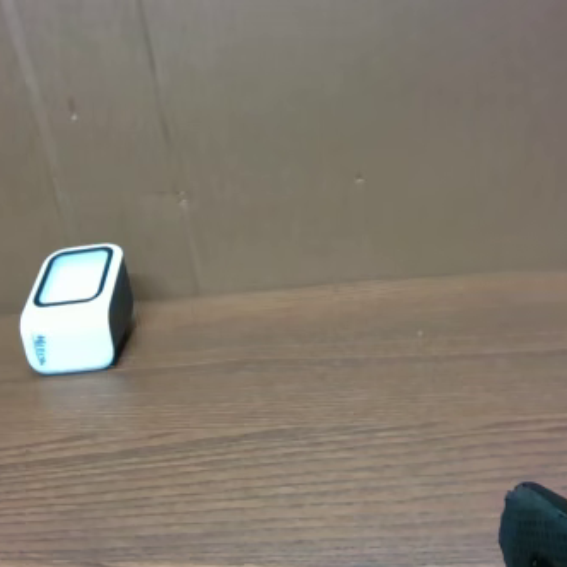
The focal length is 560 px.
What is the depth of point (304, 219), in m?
0.611
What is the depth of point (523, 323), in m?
0.488
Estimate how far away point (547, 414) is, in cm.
37.7
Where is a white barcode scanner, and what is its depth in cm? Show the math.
Position in the image: (79, 308)
Edges: (22, 315), (134, 303)
Size in the image = sqrt((134 - 22)**2 + (315 - 303)**2) = 113 px
Actual size ~ 11.4 cm
Depth = focal length * actual size / size in the image = 560 * 11.4 / 113 = 56.5 cm
